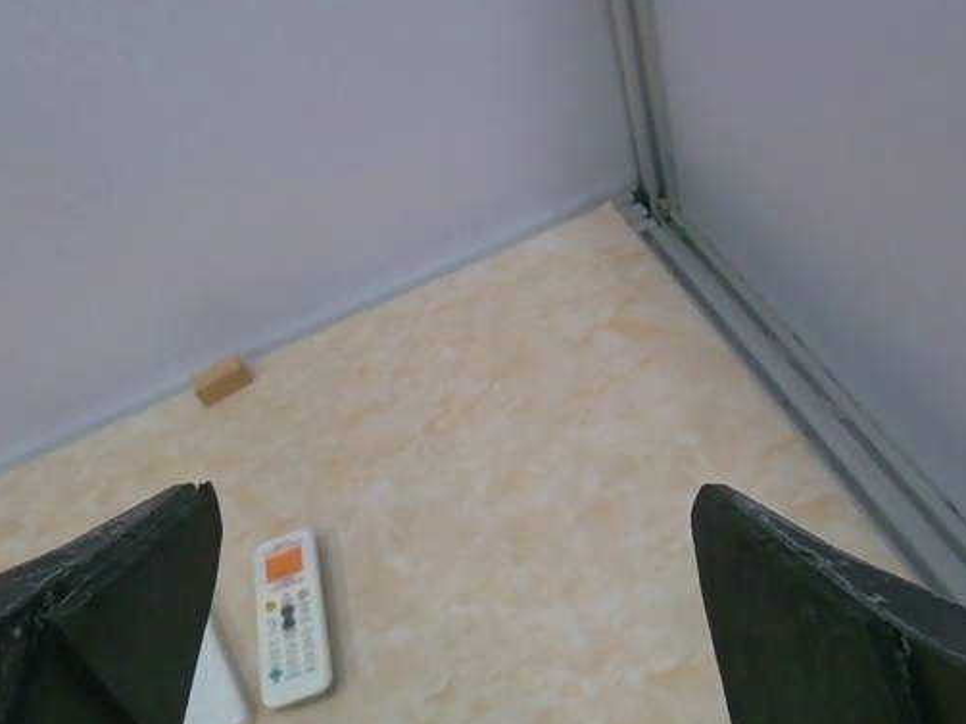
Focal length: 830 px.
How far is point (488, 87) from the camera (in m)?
0.738
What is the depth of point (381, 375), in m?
0.747
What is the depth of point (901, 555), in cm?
50.5
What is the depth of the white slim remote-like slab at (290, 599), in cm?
62.2
